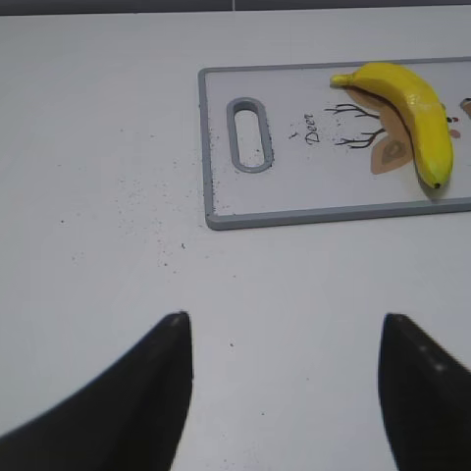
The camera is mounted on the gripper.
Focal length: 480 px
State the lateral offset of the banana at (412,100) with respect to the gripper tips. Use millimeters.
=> 128 mm right
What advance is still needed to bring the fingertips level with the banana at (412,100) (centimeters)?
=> 38.5 cm
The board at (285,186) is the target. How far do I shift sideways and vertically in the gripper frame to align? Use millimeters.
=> 3 mm right, 52 mm down
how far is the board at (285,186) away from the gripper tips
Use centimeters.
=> 32.9 cm
